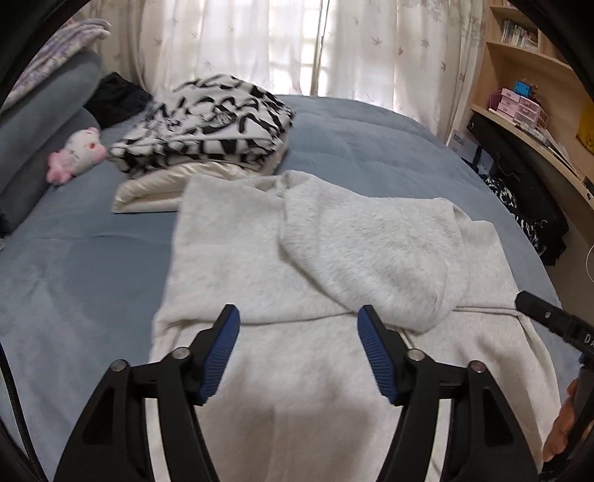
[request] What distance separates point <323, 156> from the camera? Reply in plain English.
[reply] 20.1 inches, roughly.
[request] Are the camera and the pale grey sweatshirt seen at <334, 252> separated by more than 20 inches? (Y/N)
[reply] N
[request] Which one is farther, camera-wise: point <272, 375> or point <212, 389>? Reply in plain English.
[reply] Point <272, 375> is more distant.
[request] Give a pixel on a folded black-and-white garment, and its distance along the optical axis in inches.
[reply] <208, 122>, 12.5 inches
